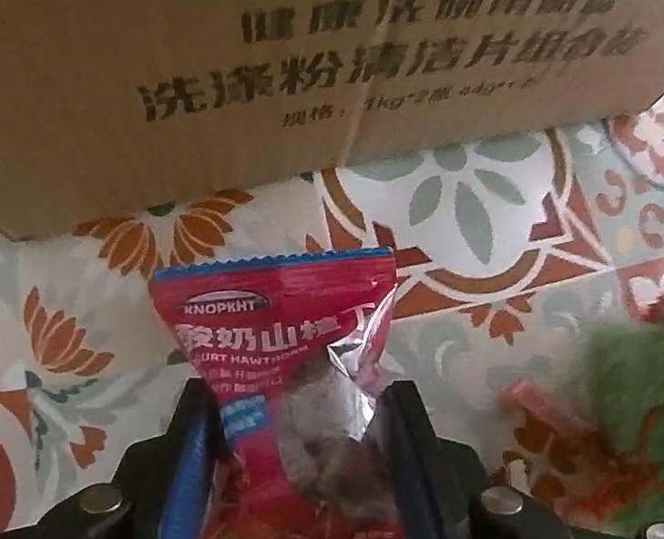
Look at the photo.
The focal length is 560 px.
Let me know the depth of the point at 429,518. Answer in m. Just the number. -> 0.078
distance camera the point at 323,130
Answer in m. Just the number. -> 0.140
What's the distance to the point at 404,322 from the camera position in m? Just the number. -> 0.157
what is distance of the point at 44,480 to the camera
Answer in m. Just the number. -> 0.131
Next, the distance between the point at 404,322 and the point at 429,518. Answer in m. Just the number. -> 0.082
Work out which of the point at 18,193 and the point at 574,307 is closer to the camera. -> point at 18,193
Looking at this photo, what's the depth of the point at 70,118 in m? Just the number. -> 0.103
